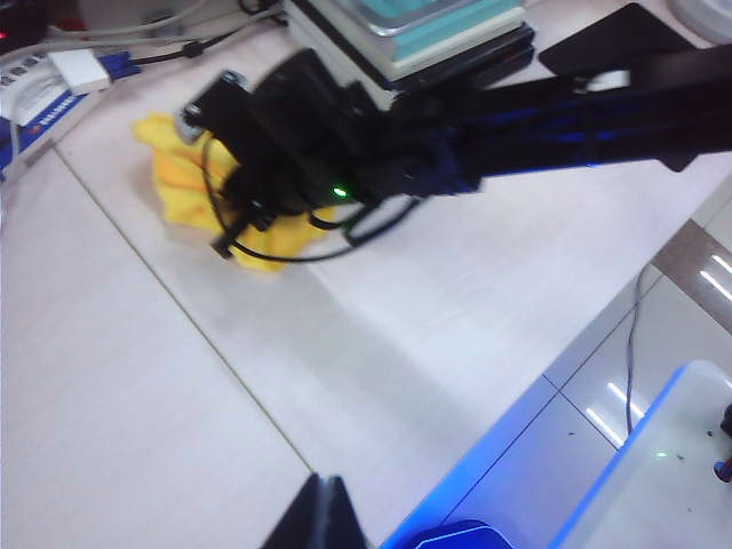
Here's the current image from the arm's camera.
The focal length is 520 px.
- Pixel [217, 216] or pixel [40, 430], which one's closer?
- Pixel [40, 430]
- Going by depth from the camera, is pixel [216, 500] the nearer one relative to pixel [622, 191]? True or false?
- True
- I want to know how far pixel [415, 325] is from the camera. (Unit: m)
- Around 0.52m
- Can you tell how far pixel [588, 93] is from the camera in m?
- Around 0.30m
- Distance from camera to pixel [589, 403]: does it exceed 0.7m? True or false?
- True
- Not the pixel distance, the real one: how far is pixel [589, 403] from pixel [622, 191] in m?
- Around 0.92m
